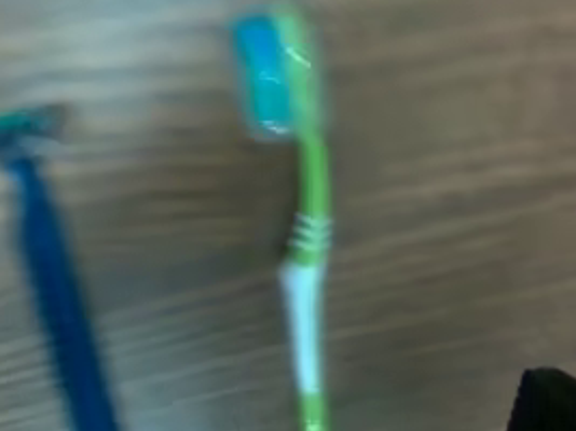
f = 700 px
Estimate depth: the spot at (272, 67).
7.6 in
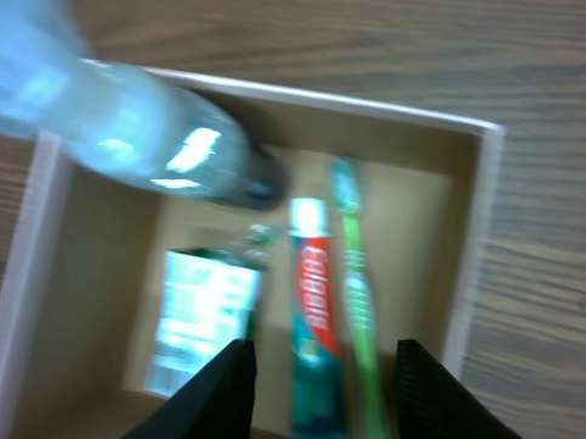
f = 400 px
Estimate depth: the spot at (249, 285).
9.3 in
